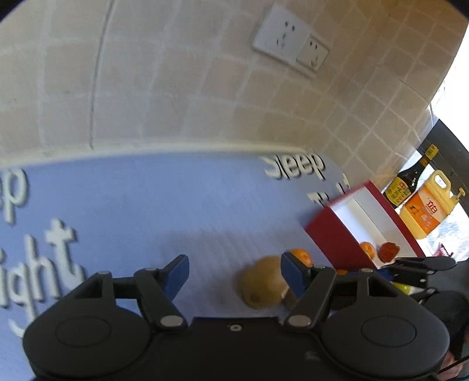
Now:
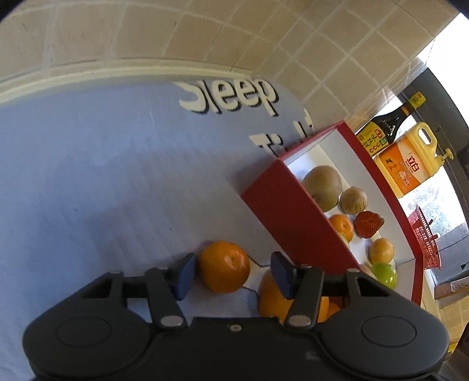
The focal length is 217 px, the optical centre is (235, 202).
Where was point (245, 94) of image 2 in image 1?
[303, 165]
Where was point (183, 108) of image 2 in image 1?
[267, 175]
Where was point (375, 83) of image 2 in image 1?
[389, 149]
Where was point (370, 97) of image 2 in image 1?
[387, 160]
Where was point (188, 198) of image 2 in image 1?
[277, 227]
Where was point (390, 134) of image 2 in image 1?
[412, 185]
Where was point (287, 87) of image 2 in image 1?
[331, 157]
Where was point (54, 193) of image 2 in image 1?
[207, 215]
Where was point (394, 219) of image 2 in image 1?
[410, 249]
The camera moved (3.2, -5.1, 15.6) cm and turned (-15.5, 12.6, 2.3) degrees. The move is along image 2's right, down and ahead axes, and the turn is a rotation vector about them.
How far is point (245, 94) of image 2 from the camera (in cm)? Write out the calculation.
In image 1: (303, 165)
Lens distortion: too large to triangulate
Depth by eye ≈ 30.2 cm
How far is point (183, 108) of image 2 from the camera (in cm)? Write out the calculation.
In image 1: (267, 175)
Lens distortion: too large to triangulate
Depth by eye ≈ 23.7 cm
